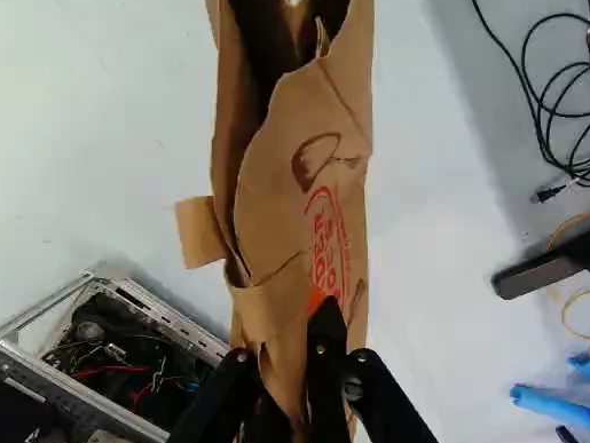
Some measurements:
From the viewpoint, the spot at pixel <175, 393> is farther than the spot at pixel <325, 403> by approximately 45.6 cm.
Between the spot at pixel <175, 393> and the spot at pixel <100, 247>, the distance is 37.0 cm.
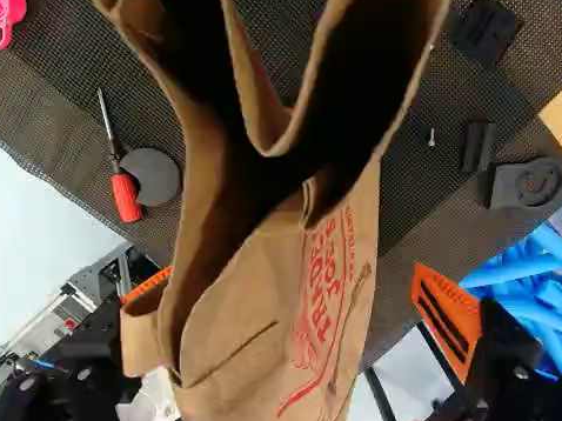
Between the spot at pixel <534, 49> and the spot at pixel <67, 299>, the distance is 94.9 cm.
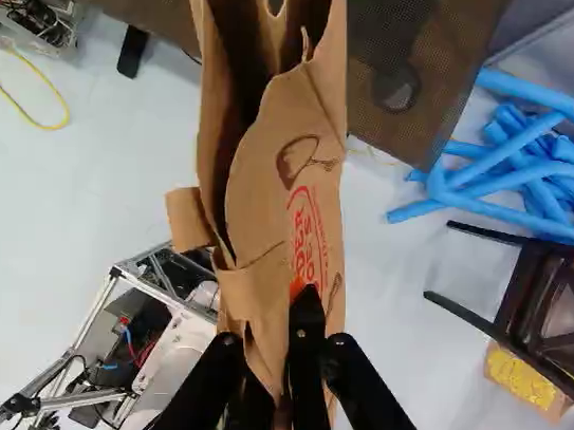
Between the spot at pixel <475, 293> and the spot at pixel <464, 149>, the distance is 70.8 cm.
